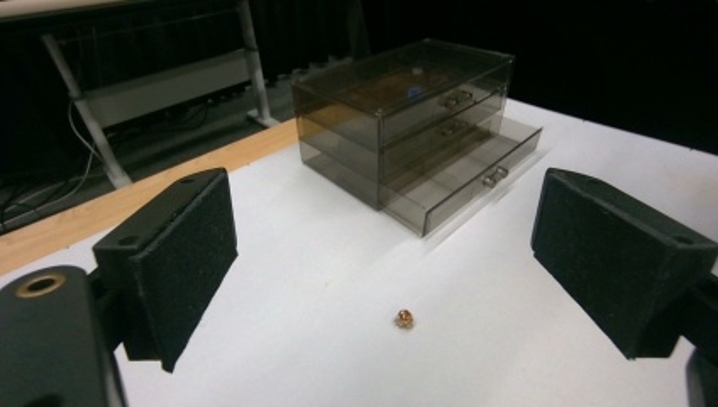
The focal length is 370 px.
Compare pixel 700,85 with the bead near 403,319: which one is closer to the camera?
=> bead near 403,319
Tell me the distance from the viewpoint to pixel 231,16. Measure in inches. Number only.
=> 80.4
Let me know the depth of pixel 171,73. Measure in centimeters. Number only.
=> 164.4
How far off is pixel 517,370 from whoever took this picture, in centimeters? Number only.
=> 24.6
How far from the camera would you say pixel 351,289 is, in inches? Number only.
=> 12.0
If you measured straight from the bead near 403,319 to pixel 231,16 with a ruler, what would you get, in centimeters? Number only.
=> 222.9
